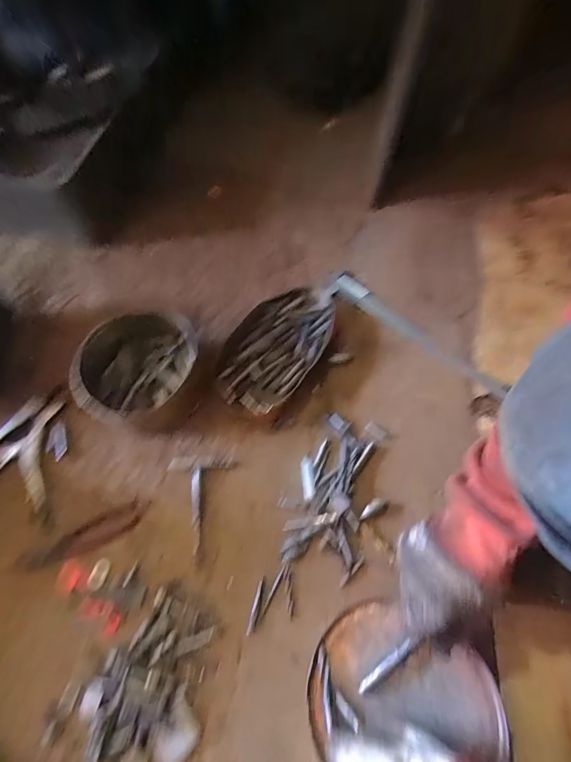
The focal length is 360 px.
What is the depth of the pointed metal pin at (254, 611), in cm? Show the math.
Edge pixels: (262, 579), (249, 636)
Real size ≈ 7.7 cm
Apparent size = √((262 − 249)² + (636 − 579)²) = 58 px
Depth = focal length × real size ÷ apparent size = 360 × 7.7 ÷ 58 = 47.8 cm
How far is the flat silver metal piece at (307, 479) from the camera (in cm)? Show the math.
Edge pixels: (305, 455), (309, 503)
Real size ≈ 7.0 cm
Apparent size = √((309 − 305)² + (503 − 455)²) = 48 px
Depth = focal length × real size ÷ apparent size = 360 × 7.0 ÷ 48 = 52.5 cm
